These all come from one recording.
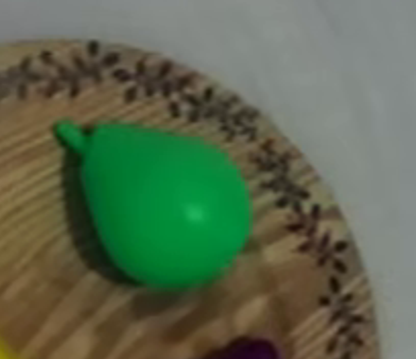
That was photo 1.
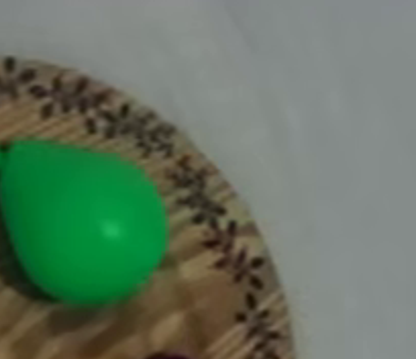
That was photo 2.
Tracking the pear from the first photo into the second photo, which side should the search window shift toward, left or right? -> Left.
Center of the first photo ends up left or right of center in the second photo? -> Left.
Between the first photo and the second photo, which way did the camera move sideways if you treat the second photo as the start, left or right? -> Left.
